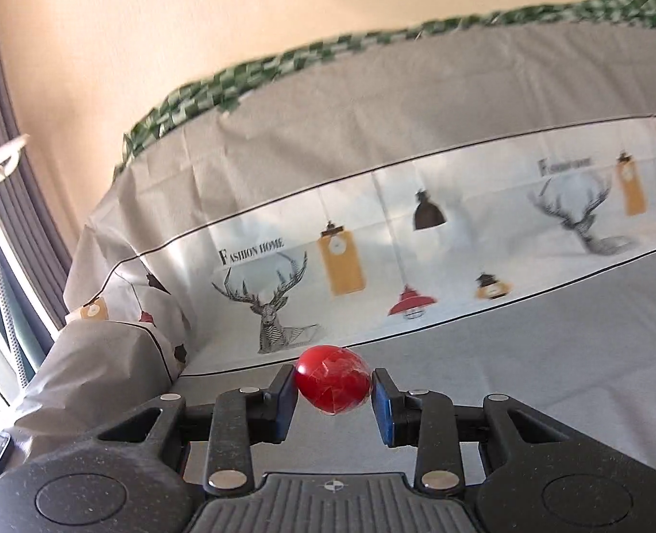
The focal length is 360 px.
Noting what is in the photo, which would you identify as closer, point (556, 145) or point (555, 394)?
point (555, 394)

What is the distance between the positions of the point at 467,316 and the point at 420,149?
287mm

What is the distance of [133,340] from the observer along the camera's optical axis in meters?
0.500

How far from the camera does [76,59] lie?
698mm

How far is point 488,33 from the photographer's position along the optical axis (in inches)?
20.56

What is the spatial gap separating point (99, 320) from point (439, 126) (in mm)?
702

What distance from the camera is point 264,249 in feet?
2.130

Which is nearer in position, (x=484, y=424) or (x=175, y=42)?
(x=484, y=424)

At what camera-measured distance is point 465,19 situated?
0.584m

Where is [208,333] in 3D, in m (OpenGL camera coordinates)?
(-0.236, -0.130, -0.678)

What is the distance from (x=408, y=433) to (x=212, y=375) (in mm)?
559

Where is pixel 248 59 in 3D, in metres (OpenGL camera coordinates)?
(-0.175, 0.462, -0.691)

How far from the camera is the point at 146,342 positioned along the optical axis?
1.683 feet

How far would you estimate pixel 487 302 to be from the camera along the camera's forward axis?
0.515 meters

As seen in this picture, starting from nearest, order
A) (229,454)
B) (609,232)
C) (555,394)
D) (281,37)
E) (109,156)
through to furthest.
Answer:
(229,454)
(555,394)
(609,232)
(281,37)
(109,156)

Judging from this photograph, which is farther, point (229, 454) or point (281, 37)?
point (281, 37)

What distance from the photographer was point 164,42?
68.5 centimetres

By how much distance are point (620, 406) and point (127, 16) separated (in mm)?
1223

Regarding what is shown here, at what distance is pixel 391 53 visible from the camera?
0.557 metres

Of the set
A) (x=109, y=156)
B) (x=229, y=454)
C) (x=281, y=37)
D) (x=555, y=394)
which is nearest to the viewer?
(x=229, y=454)

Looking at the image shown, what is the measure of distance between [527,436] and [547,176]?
62.3 centimetres

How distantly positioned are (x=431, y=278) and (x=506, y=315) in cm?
15.7

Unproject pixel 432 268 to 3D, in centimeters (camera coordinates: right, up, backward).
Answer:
(18.0, -0.2, -60.4)
